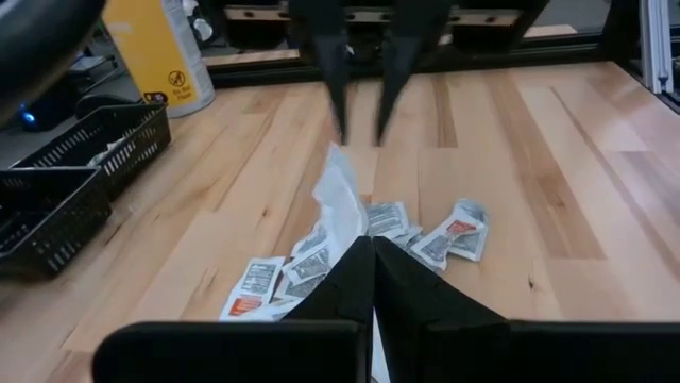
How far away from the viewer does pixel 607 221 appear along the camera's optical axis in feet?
0.88

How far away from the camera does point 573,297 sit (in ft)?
0.74

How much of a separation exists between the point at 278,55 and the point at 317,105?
24.9cm

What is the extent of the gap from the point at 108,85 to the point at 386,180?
3.95 m

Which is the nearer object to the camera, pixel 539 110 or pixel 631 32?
pixel 539 110

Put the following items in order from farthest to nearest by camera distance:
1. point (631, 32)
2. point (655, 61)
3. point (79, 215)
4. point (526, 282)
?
point (631, 32), point (655, 61), point (79, 215), point (526, 282)

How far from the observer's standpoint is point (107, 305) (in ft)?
0.90

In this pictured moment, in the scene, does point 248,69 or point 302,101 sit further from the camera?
point 248,69

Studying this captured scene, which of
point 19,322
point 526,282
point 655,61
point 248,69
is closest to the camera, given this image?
point 526,282

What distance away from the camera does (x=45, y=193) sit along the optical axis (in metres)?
0.37

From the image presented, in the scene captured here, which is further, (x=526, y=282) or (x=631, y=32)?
(x=631, y=32)

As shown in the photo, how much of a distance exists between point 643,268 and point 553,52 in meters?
0.38

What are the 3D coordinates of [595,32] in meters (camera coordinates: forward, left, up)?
(0.506, -0.377, 0.241)

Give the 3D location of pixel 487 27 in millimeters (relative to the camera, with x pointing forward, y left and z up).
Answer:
(193, -82, 95)

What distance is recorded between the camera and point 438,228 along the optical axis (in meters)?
0.28

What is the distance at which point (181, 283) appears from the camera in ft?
0.93

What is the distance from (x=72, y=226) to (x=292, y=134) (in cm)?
25.4

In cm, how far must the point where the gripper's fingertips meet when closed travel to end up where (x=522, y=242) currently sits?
20.5

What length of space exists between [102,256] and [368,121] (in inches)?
12.92

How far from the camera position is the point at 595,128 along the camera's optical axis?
1.213 feet

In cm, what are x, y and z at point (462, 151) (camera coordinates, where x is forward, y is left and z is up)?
(37.0, -13.0, 4.6)

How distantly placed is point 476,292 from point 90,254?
345mm

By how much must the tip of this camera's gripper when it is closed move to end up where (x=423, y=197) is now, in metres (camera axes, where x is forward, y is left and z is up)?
(0.213, -0.066, 0.016)

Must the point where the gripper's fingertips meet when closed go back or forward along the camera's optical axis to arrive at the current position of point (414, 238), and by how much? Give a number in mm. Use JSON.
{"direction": "forward", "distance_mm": 169}

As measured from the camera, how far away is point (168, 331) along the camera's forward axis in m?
0.04

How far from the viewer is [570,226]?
0.27 metres

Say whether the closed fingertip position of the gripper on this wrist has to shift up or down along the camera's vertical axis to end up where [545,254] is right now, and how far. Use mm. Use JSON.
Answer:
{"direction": "down", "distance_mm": 26}
